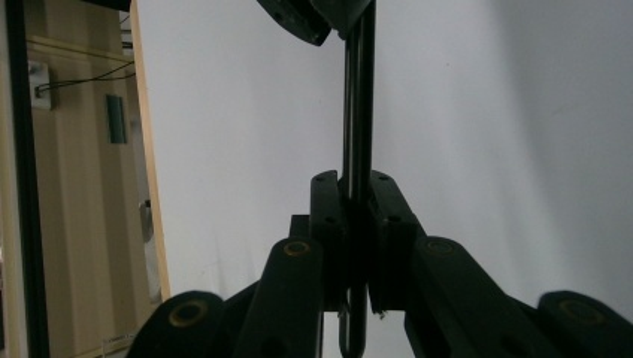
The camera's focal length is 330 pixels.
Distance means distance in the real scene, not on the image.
The distance of point [466, 61] from point [206, 249] is about thirty centimetres.
Checking point [562, 46] against point [206, 249], the one with less depth is point [562, 46].
Checking point [55, 287] against point [466, 61], the one with less depth is point [466, 61].
The image puts point [569, 78] at a depth of thirteen centimetres.
The Euclidean distance from point [575, 90] to point [55, 287] measures one hundred forty-seven centimetres.
The range from the camera to point [87, 194] is one hundred twenty-five centimetres.
